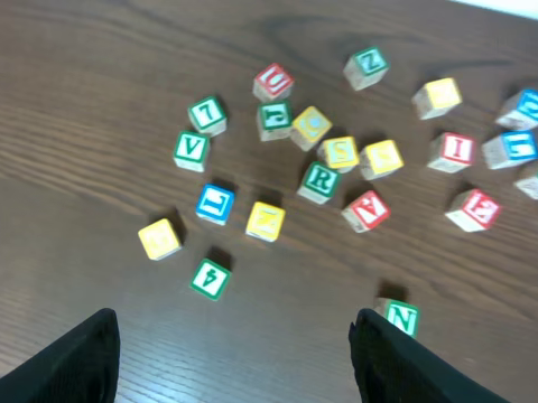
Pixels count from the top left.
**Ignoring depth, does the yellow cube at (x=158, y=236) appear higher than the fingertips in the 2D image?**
yes

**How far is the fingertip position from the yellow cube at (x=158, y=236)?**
26.2 cm

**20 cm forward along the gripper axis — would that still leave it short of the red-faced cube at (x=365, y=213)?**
yes

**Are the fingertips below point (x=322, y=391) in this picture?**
no

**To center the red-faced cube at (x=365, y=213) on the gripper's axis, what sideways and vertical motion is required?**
13.0 cm to the right; 9.3 cm down

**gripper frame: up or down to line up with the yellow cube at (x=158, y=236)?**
down

